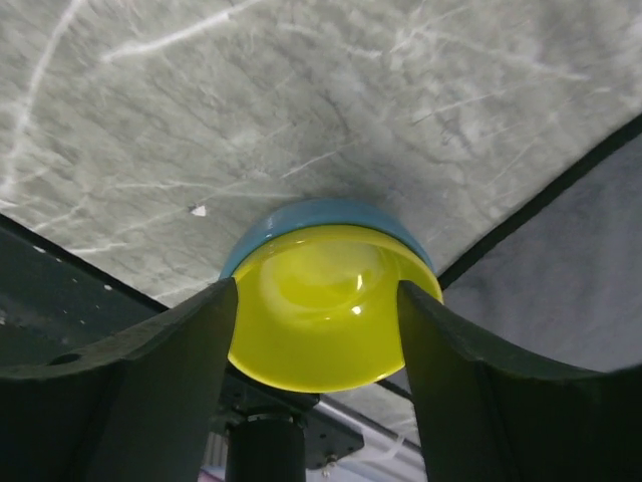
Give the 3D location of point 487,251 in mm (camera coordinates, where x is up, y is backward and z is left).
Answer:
(-8, -251, -101)

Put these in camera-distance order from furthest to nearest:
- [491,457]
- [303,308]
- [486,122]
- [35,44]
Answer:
1. [303,308]
2. [486,122]
3. [35,44]
4. [491,457]

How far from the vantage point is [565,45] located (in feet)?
0.60

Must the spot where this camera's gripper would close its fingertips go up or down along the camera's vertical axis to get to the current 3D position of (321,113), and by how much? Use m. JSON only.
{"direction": "up", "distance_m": 0.079}

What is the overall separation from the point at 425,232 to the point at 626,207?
12.5 centimetres

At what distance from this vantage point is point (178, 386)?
0.09m

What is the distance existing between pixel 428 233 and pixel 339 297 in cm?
6.9

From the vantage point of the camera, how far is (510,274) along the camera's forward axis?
26.5 centimetres

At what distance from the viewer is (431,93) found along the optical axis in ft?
0.62

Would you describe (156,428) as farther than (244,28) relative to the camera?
No

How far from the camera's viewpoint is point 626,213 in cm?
24.3

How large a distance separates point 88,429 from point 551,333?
33.3 cm

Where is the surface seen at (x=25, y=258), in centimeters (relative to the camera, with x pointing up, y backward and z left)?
(-1.1, -21.9, 17.1)

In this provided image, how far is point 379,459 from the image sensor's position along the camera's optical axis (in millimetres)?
416

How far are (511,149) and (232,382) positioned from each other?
24.8cm

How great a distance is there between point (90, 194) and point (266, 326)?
11.9cm

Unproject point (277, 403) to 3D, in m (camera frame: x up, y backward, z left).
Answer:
(-0.132, -0.317, 0.041)

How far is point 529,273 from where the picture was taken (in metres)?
0.27

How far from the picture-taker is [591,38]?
182 millimetres

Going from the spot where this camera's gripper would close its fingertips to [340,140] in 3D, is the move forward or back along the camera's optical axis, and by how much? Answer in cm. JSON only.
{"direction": "forward", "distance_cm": 5.0}

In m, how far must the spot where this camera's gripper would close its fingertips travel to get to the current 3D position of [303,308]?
0.11

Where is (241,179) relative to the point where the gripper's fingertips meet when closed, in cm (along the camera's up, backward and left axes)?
(5.0, -5.7, 4.0)

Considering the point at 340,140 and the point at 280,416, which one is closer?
the point at 340,140

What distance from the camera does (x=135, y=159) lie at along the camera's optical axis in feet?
0.64

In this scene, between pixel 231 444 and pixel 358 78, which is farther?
pixel 231 444

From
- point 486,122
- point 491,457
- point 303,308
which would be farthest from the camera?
point 303,308

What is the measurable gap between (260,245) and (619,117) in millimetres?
199
